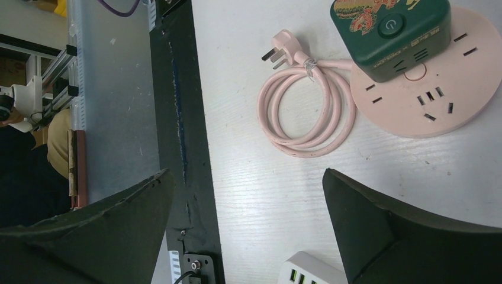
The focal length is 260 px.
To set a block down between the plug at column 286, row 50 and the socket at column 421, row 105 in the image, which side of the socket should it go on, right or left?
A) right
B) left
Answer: B) left
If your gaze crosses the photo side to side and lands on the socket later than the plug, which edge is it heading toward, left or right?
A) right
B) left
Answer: A) right
